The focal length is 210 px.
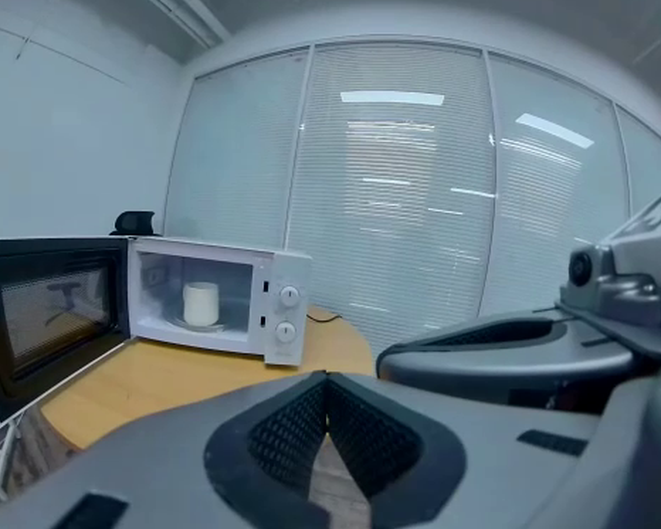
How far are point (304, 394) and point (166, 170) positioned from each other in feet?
7.052

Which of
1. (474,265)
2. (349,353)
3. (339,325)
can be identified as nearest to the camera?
(349,353)

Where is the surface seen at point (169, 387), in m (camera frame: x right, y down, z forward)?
(-0.291, 0.226, 0.302)

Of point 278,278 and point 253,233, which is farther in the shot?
point 253,233

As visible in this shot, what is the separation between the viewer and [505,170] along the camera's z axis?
36.00 inches

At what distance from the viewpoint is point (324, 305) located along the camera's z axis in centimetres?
120.4

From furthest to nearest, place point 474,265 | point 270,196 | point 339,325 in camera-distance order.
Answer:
point 270,196, point 474,265, point 339,325

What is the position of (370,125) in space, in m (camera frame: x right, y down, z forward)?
(0.234, -0.797, 1.090)

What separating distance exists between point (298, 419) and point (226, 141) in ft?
5.721

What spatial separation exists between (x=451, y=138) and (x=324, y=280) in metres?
1.072

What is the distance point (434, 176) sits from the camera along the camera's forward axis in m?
1.028

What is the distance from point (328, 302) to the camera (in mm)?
1197

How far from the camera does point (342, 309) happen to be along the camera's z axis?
46.36 inches

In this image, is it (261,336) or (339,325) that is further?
(339,325)

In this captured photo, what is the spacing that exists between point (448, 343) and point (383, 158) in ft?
3.915

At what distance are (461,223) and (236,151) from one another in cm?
148.7

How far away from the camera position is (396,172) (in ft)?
3.534

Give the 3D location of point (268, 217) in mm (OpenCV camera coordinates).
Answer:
(-380, -289, 1272)

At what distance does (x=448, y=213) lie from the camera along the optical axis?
1.020m

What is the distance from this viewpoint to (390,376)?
106 millimetres

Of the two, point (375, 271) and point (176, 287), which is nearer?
point (176, 287)

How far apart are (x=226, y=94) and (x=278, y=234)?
1278mm

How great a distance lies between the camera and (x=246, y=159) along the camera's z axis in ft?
4.245
